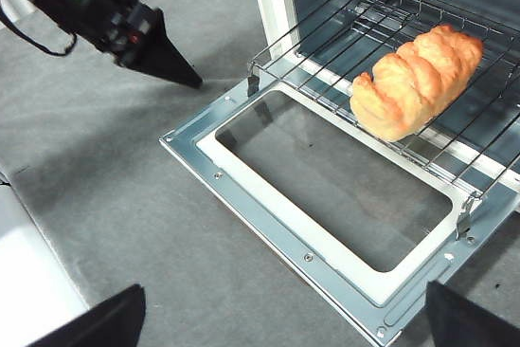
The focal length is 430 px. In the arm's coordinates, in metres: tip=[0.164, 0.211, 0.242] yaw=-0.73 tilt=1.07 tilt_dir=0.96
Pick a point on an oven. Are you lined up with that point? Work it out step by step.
Oven: pixel (373, 218)
Going straight down, the gripper lands: below the picture
Gap right in the picture ≈ 0.037 m
Gap up in the picture ≈ 0.176 m
Picture right, in the arm's axes = (cos(yaw), sin(yaw)) = (cos(-0.73), sin(-0.73)) = (0.745, -0.667)
Picture up, in the arm's axes = (-sin(yaw), cos(yaw)) = (0.667, 0.745)
Move = gap right × picture right + gap up × picture up = 0.037 × (0.745, -0.667) + 0.176 × (0.667, 0.745) = (0.145, 0.106) m
New position = tip + move = (0.164, 0.211) + (0.145, 0.106) = (0.309, 0.317) m
Length of the move = √(0.145² + 0.106²) = 0.180 m
Lined up (within 0.02 m)? 0.180 ≥ 0.02, so no
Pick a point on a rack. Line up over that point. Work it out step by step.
Rack: pixel (367, 28)
Going straight down, the gripper lands: below the picture
Gap right in the picture ≈ 0.059 m
Gap up in the picture ≈ 0.410 m
Picture right, in the arm's axes = (cos(yaw), sin(yaw)) = (cos(-0.73), sin(-0.73)) = (0.745, -0.667)
Picture up, in the arm's axes = (-sin(yaw), cos(yaw)) = (0.667, 0.745)
Move = gap right × picture right + gap up × picture up = 0.059 × (0.745, -0.667) + 0.410 × (0.667, 0.745) = (0.317, 0.266) m
New position = tip + move = (0.164, 0.211) + (0.317, 0.266) = (0.481, 0.477) m
Length of the move = √(0.317² + 0.266²) = 0.414 m
Already lined up (within 0.02 m)? 0.414 ≥ 0.02, so no
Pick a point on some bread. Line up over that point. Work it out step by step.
Bread: pixel (421, 77)
Going straight down, the gripper lands: below the picture
Gap right in the picture ≈ 0.080 m
Gap up in the picture ≈ 0.204 m
Picture right, in the arm's axes = (cos(yaw), sin(yaw)) = (cos(-0.73), sin(-0.73)) = (0.745, -0.667)
Picture up, in the arm's axes = (-sin(yaw), cos(yaw)) = (0.667, 0.745)
Move = gap right × picture right + gap up × picture up = 0.080 × (0.745, -0.667) + 0.204 × (0.667, 0.745) = (0.196, 0.099) m
New position = tip + move = (0.164, 0.211) + (0.196, 0.099) = (0.360, 0.310) m
Length of the move = √(0.196² + 0.099²) = 0.220 m
Already lined up (within 0.02 m)? 0.220 ≥ 0.02, so no
